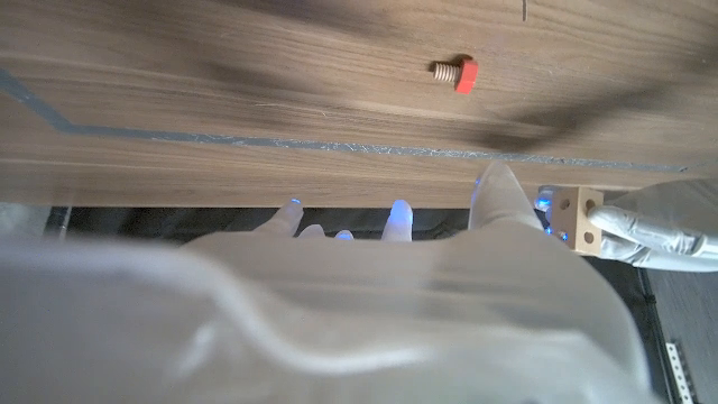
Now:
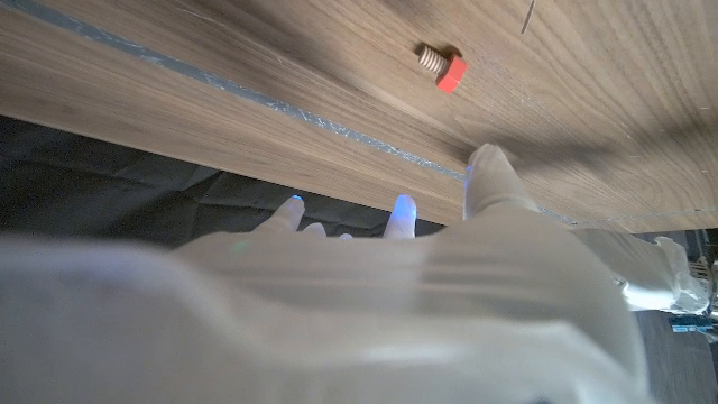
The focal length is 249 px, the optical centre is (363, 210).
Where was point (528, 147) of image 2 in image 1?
[578, 109]
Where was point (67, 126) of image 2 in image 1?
[192, 203]
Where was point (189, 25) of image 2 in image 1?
[260, 113]
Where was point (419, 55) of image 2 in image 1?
[433, 72]
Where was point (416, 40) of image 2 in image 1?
[428, 62]
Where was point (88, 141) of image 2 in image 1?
[205, 211]
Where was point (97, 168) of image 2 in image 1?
[213, 229]
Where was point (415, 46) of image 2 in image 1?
[428, 66]
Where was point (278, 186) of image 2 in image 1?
[341, 210]
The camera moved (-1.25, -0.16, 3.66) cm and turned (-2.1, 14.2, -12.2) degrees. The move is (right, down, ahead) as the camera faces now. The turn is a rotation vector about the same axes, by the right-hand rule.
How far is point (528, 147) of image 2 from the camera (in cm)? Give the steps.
Match in image 1: (578, 109)
Lens distortion: small, but non-square pixels can throw off triangulation
Depth by eye: about 31.6 cm
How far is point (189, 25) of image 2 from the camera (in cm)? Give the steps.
Match in image 1: (260, 113)
Lens distortion: small, but non-square pixels can throw off triangulation
Depth by eye: about 18.1 cm
